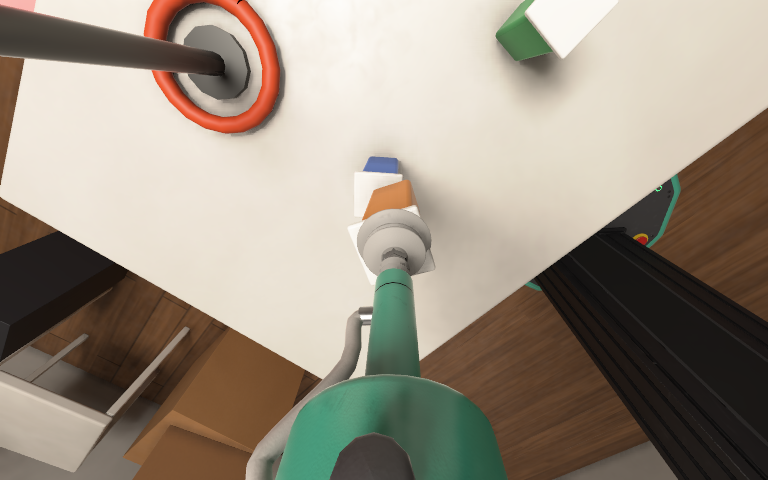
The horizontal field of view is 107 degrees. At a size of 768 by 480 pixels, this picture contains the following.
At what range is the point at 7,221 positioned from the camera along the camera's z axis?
4.097ft

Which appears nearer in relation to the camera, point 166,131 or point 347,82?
point 347,82

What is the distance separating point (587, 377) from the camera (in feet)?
5.006

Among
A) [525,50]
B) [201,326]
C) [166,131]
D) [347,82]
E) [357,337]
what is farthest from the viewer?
[201,326]

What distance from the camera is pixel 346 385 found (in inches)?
2.48

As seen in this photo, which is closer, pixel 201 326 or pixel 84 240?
pixel 84 240

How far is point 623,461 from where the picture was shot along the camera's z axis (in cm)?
178.8

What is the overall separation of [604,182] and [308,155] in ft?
1.176

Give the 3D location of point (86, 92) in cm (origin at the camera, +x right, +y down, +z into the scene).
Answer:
(-33.8, -16.8, 32.5)

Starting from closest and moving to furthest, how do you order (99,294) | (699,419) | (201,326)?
(699,419)
(99,294)
(201,326)

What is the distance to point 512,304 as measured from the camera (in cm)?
132.7

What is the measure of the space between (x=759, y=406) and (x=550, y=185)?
43.7 cm

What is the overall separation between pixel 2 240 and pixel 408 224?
2.081m

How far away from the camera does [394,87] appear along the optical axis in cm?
30.8

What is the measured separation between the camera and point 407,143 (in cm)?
33.4

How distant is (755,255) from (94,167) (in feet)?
6.702

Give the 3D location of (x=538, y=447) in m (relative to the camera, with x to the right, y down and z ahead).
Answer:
(0.996, 1.338, 1.841)

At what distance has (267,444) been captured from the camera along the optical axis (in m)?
0.074

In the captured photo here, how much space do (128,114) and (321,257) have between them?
281mm

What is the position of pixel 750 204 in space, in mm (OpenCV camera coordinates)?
(1366, -132, 1065)

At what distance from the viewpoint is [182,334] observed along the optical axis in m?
1.445

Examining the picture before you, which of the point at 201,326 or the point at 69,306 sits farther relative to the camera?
the point at 201,326

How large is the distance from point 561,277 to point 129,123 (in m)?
0.861
